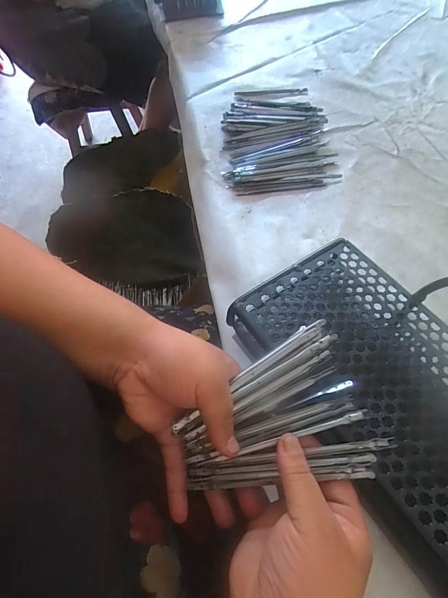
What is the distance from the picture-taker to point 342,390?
24.8 centimetres

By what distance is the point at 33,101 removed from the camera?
89.0 cm

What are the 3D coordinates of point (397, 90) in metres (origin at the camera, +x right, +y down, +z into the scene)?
(0.317, -0.382, 0.595)

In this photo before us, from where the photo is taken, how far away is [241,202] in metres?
0.474

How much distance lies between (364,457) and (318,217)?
32.2cm

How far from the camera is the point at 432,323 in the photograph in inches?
11.30

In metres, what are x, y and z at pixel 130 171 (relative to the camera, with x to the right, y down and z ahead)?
(-0.276, -0.376, 0.960)

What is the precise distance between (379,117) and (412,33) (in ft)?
0.986

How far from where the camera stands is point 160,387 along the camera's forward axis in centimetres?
23.0

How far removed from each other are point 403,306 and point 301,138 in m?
0.337

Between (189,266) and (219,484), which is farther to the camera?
(189,266)

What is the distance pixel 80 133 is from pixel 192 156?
0.871 meters

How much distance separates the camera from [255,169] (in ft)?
1.609

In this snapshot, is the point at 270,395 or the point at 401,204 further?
the point at 401,204

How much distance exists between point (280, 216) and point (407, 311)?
0.742 feet

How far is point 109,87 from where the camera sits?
2.912 feet

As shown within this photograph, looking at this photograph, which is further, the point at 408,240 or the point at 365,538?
the point at 408,240

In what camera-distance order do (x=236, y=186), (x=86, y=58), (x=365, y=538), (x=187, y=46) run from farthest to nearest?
(x=86, y=58) > (x=187, y=46) > (x=236, y=186) > (x=365, y=538)

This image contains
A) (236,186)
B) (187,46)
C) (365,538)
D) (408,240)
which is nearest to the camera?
(365,538)

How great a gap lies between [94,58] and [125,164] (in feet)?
0.844

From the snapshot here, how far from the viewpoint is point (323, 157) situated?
500 mm

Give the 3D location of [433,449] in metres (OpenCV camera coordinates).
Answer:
(0.152, 0.109, 0.234)

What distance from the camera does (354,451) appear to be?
229mm
